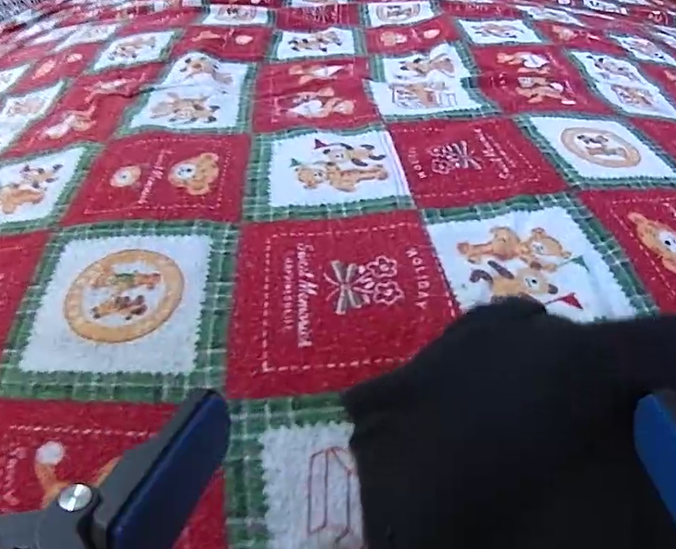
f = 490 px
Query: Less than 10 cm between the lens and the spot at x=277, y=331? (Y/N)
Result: N.
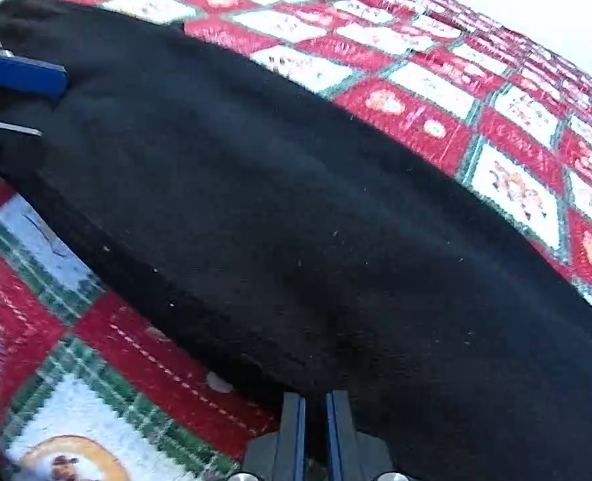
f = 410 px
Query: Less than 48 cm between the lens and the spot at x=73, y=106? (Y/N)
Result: Y.
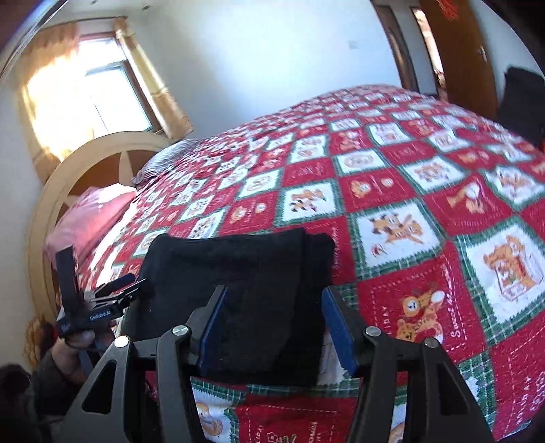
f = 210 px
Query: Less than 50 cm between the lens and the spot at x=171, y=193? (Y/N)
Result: N.
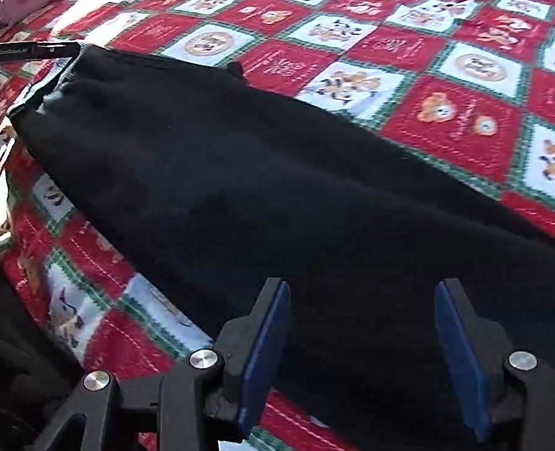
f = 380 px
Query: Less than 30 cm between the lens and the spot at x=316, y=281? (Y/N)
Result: Y.
